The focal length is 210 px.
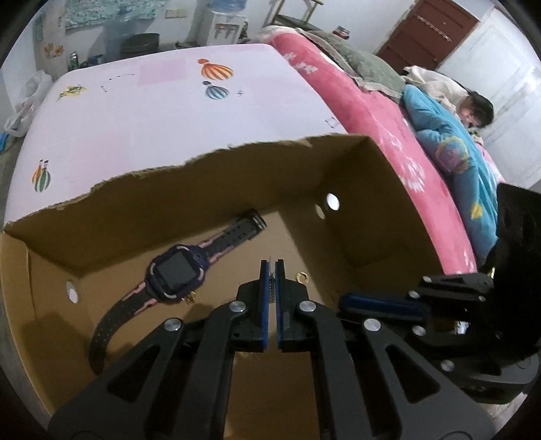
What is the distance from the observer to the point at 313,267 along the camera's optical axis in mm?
218

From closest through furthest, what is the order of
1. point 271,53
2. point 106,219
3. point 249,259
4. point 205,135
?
1. point 106,219
2. point 249,259
3. point 205,135
4. point 271,53

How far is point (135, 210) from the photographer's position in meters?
0.11

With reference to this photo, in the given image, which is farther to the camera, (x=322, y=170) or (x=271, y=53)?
(x=271, y=53)

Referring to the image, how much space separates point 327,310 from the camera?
0.08m

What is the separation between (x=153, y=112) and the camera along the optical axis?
9.13 inches

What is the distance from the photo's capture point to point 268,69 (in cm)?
35.4

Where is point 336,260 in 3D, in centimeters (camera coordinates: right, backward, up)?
(7.6, -23.2, -5.3)

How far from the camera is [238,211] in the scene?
0.20 meters

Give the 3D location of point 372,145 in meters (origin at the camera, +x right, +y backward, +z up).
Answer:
(0.092, -0.167, 0.064)

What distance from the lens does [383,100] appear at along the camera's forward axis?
0.48 metres

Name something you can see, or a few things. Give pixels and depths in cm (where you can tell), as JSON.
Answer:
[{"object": "pink tablecloth", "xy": [135, 112], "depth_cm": 22.2}, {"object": "smartwatch", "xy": [178, 271], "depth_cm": 15.7}, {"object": "cardboard box", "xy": [389, 210], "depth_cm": 17.2}, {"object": "gold ring", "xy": [302, 278]}]

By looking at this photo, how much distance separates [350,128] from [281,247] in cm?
27.9

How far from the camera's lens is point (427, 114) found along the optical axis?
0.48 m

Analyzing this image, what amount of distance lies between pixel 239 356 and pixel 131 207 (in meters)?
0.15

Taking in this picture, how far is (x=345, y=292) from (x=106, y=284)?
251 millimetres

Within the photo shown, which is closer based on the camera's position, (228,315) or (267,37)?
(228,315)

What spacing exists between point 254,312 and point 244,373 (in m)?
0.13
